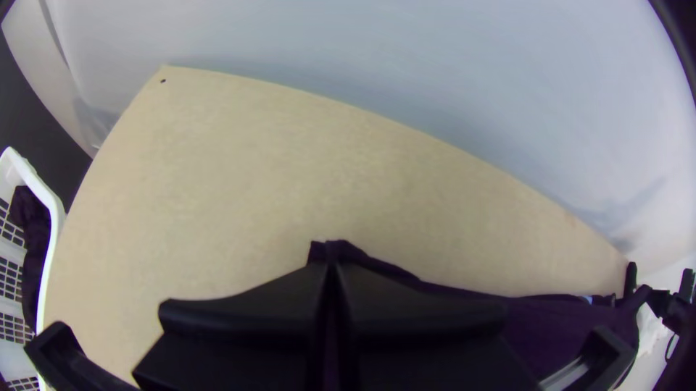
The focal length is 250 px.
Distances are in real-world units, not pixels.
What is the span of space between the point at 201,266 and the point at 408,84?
0.24 m

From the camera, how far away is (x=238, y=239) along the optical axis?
0.17m

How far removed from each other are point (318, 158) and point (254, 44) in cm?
14.1

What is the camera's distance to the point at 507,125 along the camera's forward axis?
22.0 cm

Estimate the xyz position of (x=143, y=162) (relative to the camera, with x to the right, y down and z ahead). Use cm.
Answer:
(-16.9, -3.4, 17.8)

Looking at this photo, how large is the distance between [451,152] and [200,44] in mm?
298

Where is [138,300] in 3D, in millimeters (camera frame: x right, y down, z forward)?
(-146, 77, 137)

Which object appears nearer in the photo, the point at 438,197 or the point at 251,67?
the point at 438,197

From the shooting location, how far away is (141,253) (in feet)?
0.50

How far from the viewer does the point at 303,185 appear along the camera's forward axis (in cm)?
19.3

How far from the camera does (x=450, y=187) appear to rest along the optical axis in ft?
0.71

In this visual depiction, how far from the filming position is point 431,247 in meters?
0.19

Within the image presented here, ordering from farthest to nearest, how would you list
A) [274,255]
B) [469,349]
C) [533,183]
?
1. [533,183]
2. [274,255]
3. [469,349]

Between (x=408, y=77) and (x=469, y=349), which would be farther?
(x=408, y=77)

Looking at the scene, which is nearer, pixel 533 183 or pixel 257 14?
pixel 257 14

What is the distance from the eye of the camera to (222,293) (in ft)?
0.50

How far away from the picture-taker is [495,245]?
202 mm

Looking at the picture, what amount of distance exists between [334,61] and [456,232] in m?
0.20

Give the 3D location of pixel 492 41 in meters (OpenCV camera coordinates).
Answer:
(0.140, -0.137, 0.149)

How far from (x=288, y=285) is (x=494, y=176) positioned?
0.850 feet

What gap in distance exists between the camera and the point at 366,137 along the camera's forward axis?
0.22m

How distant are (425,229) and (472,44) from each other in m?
0.17

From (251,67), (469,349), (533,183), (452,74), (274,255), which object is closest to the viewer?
(469,349)
